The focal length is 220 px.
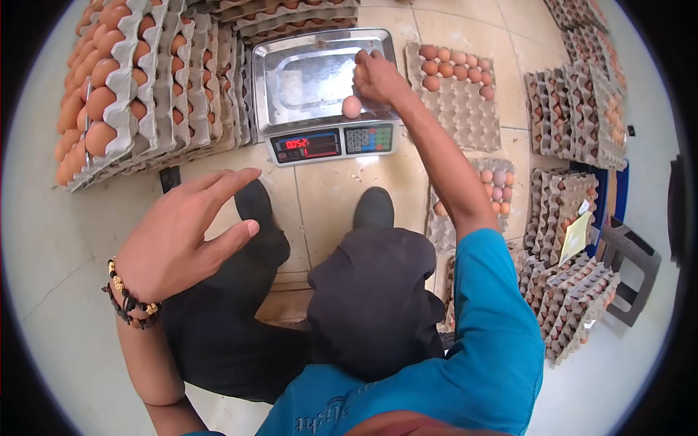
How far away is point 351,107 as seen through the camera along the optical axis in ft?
1.41

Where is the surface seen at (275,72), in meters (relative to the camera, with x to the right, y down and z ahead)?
(-0.159, -0.319, 0.425)

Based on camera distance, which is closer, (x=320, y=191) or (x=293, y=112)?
(x=293, y=112)

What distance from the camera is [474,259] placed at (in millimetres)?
236

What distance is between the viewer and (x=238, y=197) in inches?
21.99

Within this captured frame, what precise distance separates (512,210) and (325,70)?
0.75m

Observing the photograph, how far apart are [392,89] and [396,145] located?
213 mm

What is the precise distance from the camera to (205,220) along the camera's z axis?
148 millimetres

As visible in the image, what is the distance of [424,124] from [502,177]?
414 millimetres

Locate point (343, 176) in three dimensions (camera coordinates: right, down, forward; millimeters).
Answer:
(-2, -93, 599)

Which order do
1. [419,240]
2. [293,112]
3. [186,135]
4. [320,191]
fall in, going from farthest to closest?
[320,191] > [293,112] > [186,135] > [419,240]

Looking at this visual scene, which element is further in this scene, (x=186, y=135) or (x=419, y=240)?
(x=186, y=135)

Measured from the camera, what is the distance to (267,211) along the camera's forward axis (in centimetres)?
54.9

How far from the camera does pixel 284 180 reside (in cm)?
59.4

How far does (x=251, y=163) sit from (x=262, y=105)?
0.617 ft

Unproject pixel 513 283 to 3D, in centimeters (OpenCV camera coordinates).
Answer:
(19.8, 8.4, 19.6)

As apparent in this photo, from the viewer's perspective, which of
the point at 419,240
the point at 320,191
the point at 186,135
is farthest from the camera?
the point at 320,191

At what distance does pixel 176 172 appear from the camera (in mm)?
566

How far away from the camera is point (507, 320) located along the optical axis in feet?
0.50

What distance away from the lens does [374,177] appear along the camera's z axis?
596 millimetres

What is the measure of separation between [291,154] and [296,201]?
140mm

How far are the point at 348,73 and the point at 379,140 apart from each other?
17.9cm
